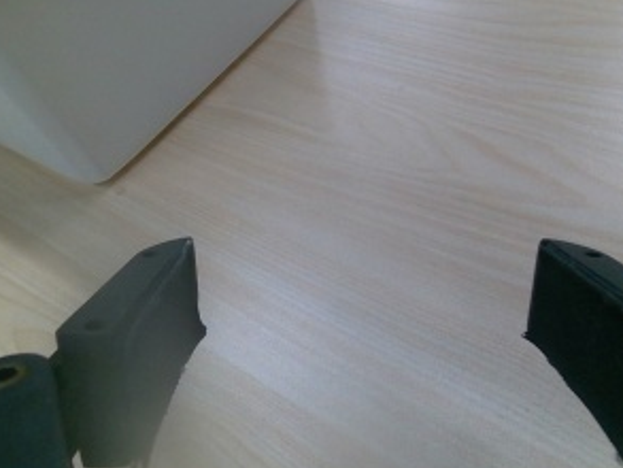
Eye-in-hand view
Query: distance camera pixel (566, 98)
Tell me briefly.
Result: Roughly 0.23 m.
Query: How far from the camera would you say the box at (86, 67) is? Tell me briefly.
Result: 0.20 m from the camera.
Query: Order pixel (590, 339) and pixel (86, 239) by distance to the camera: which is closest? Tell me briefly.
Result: Pretty sure it's pixel (590, 339).
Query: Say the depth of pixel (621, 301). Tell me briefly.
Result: It's 0.07 m away.
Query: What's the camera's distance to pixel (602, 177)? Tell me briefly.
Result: Close to 0.20 m.
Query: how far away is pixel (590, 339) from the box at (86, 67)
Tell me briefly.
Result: I'd say 0.21 m.
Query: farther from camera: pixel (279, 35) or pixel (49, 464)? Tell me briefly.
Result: The more distant is pixel (279, 35).
